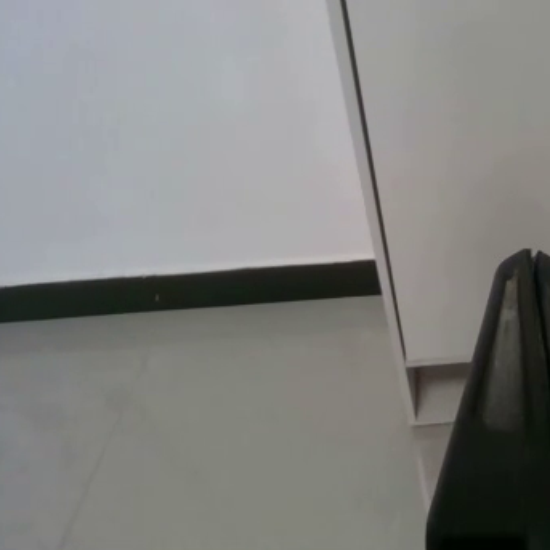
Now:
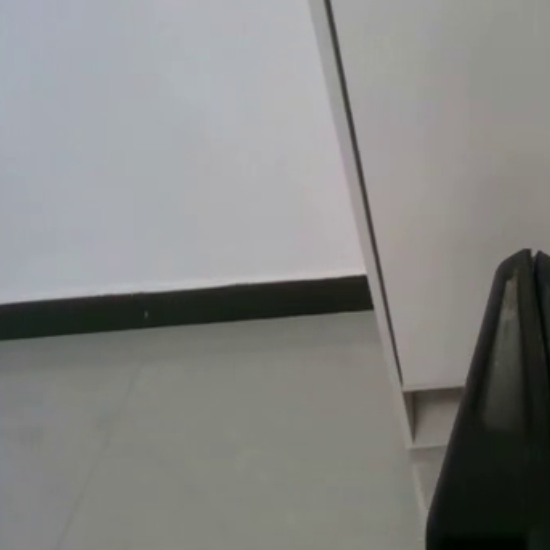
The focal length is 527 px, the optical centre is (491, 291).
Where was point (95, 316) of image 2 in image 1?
[107, 300]
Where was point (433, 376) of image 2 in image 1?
[437, 352]
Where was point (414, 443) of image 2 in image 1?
[417, 420]
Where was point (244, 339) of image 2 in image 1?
[251, 322]
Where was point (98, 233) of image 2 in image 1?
[111, 218]
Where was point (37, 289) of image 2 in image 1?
[51, 273]
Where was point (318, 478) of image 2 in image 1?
[324, 454]
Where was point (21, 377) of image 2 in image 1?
[36, 358]
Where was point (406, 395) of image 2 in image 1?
[409, 371]
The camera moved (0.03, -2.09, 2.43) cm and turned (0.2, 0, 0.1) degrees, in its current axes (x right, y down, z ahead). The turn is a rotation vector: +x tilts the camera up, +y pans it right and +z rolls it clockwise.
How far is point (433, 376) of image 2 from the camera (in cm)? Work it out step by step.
In image 1: (437, 352)
Lens distortion: small
Without the rotation = (437, 352) rotated by (-0.2, 0, -0.1) degrees = (437, 354)
Parallax in y = 354 - 376 = -22 px
Pixels from centre = 354 - 291 = 63 px
Depth = (focal length * move down - pixels from centre * move ahead) / parallax = (527 * (-2.09) - 63 * 2.43) / (-22) = (-1101.43 - 153.09) / (-22) = -1254.52 / (-22) = 57.0 cm
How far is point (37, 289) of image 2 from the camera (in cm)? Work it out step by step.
In image 1: (51, 273)
Lens distortion: small
Without the rotation = (51, 273) rotated by (-0.2, 0, -0.1) degrees = (51, 276)
Parallax in x = 51 - 37 = 14 px
Pixels from centre = 51 - 491 = -440 px
Depth = (focal length * move right - pixels from centre * move ahead) / parallax = (527 * 0.03 - (-440) * 2.43) / 14 = (15.81 - (-1069.2)) / 14 = 1085.01 / 14 = 77.5 cm
